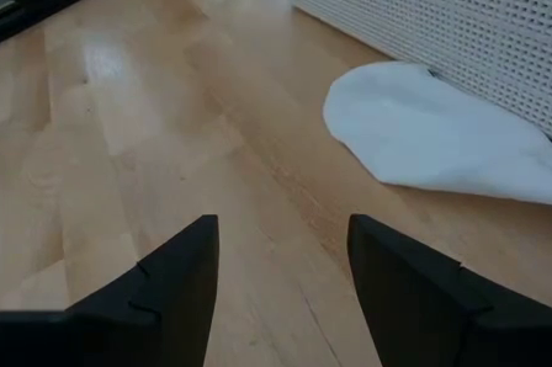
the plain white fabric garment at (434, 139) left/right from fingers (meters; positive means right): 0.081
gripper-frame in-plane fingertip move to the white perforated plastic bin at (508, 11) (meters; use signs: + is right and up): (0.103, 0.056)
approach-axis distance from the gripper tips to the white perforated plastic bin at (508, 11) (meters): 0.089
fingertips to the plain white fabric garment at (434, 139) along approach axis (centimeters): 9.3
